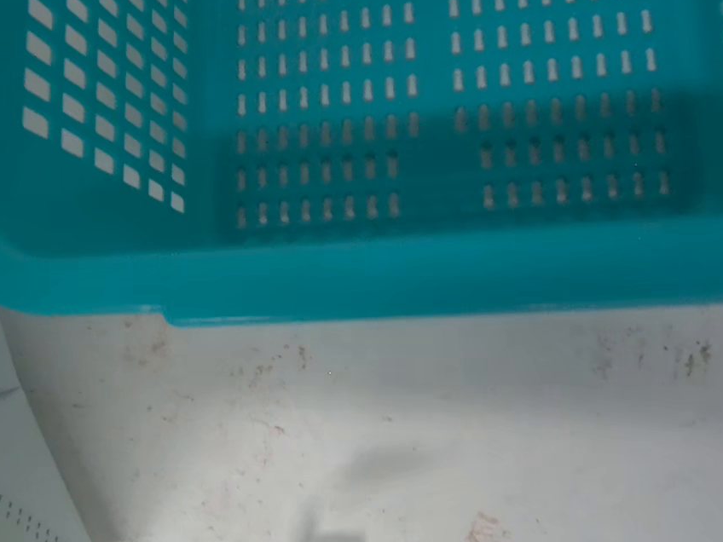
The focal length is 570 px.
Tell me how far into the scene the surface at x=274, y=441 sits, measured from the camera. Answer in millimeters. about 221mm
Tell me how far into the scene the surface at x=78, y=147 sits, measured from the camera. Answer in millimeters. about 172mm
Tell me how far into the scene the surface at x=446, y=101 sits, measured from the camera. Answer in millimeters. about 244mm
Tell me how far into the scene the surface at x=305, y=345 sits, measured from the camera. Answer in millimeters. about 228mm
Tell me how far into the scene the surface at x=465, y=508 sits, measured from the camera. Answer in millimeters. about 212mm
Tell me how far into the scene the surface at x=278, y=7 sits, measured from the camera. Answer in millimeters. about 256mm
